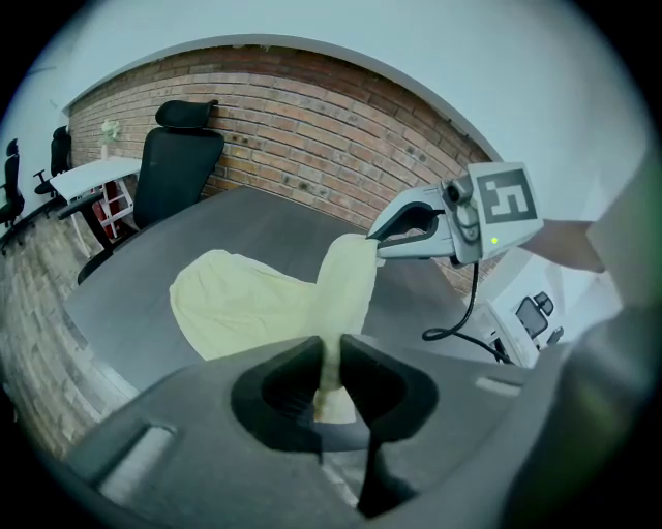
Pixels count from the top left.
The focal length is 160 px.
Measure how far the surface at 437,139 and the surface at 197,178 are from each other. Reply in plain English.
The surface at 197,178 lies at a distance from the surface at 437,139 of about 42.8 in.
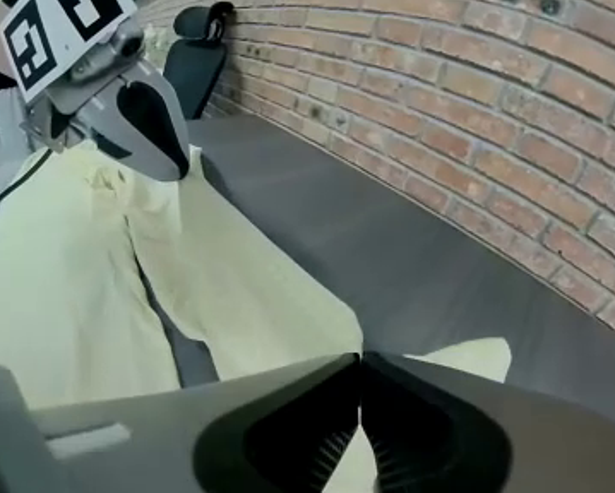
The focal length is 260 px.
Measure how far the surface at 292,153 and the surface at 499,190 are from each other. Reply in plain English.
The surface at 499,190 lies at a distance from the surface at 292,153 of about 18.9 in.
